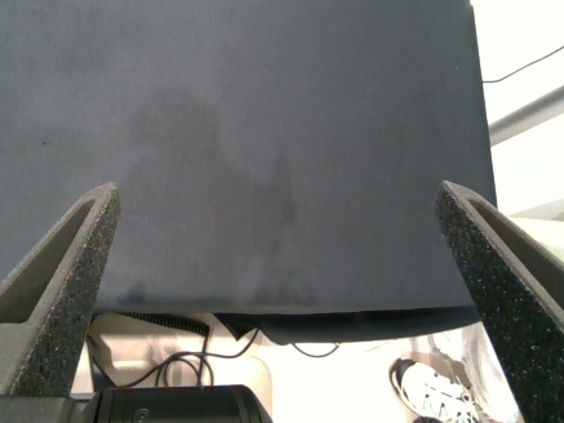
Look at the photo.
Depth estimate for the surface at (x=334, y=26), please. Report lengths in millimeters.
370 millimeters

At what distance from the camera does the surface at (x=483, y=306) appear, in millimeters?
105 millimeters

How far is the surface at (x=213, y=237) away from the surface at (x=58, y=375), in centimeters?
22.1 centimeters

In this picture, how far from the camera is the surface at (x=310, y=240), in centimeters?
32.3 centimeters

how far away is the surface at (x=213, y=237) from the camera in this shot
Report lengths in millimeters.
300 millimeters

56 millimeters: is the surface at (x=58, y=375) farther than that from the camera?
yes

